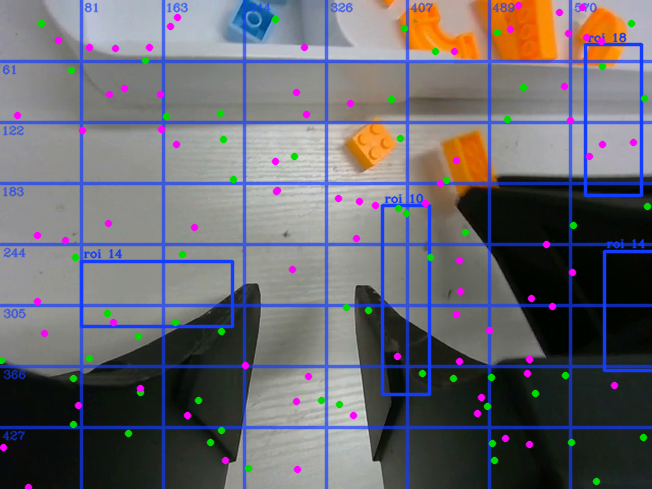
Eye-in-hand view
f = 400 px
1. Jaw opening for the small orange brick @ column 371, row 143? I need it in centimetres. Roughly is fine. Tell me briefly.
The physical width of the small orange brick @ column 371, row 143 comes out to 2 centimeters.
